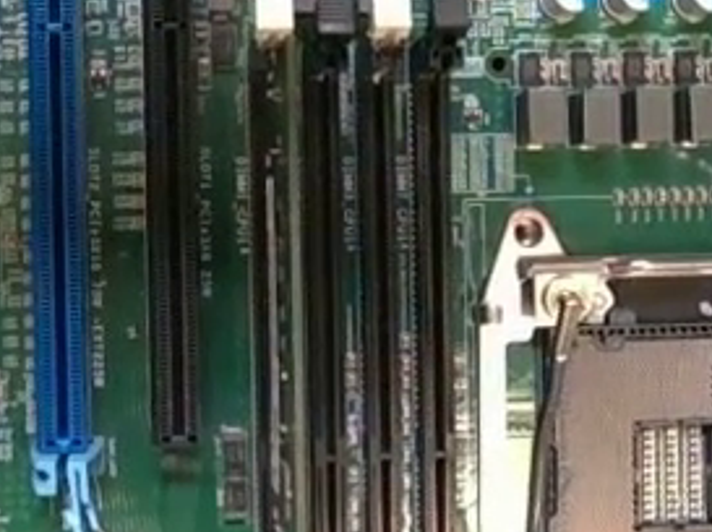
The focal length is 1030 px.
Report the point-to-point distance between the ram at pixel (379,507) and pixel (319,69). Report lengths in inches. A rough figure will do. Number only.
3
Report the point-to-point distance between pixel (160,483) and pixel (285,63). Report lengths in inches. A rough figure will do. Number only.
3
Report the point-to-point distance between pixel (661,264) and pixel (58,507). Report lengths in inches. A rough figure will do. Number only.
5
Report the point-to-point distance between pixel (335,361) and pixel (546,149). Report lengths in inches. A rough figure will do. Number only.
2
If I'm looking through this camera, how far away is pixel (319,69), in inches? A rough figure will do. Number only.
7
